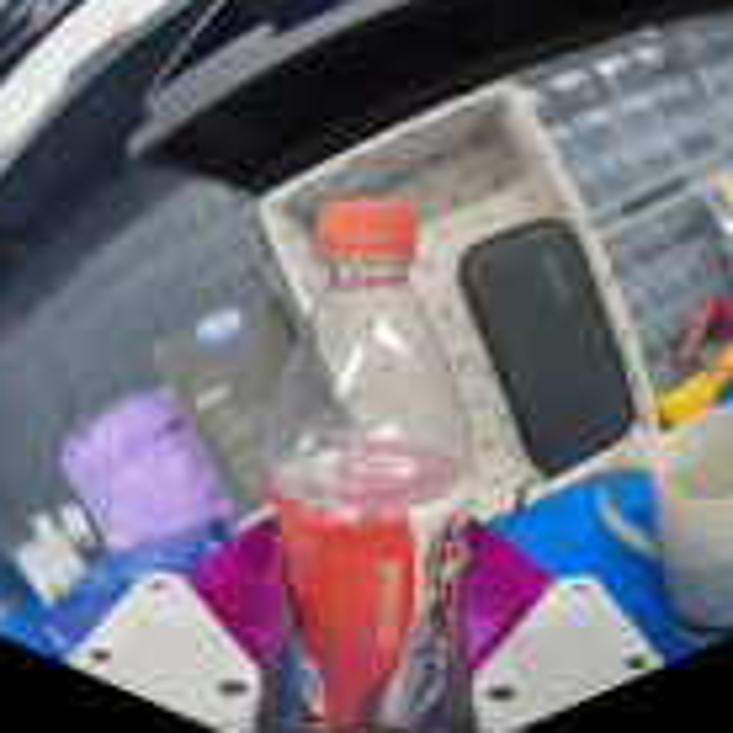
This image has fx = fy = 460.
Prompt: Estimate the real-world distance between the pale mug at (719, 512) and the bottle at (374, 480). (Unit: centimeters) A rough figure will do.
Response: roughly 14 centimeters

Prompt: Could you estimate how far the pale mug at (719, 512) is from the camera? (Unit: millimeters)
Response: roughly 129 millimeters

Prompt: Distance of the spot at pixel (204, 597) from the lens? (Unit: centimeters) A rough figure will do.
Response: roughly 9 centimeters

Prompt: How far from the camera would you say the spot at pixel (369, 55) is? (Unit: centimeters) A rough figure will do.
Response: roughly 37 centimeters

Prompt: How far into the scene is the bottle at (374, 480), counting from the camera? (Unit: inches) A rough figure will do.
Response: roughly 4 inches

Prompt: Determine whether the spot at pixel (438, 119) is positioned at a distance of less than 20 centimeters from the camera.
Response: no

